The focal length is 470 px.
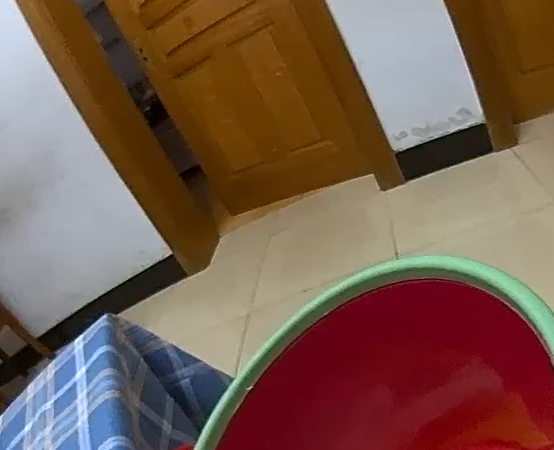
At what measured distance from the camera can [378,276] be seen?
0.301 metres

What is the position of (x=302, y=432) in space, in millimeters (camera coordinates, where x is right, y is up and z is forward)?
(16, -158, 337)

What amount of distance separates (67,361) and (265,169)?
1701 mm

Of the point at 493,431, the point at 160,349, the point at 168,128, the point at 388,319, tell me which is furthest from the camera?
the point at 168,128

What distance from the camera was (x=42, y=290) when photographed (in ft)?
7.087

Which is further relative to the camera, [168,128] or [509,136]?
[168,128]

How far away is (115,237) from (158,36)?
34.99 inches

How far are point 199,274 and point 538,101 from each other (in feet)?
5.178

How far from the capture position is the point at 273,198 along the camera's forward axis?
2178 mm

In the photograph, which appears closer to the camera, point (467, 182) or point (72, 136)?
point (467, 182)

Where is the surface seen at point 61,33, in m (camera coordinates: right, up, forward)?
(-0.867, 0.793, 1.604)

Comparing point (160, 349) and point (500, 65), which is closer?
point (160, 349)

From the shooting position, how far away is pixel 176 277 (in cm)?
206.0

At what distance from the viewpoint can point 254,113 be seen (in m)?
2.004

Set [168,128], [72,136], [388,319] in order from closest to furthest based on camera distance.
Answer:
[388,319] → [72,136] → [168,128]

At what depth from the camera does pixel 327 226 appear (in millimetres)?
1726

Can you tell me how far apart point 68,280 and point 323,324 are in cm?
208.5

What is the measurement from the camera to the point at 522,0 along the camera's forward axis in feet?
5.009

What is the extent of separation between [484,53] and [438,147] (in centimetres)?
39.6

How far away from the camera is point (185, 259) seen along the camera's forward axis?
6.573 feet

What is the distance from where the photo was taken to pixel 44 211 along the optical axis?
1.960 metres

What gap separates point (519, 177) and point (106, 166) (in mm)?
1532

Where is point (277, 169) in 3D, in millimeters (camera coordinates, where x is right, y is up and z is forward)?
(-3, 249, 2098)
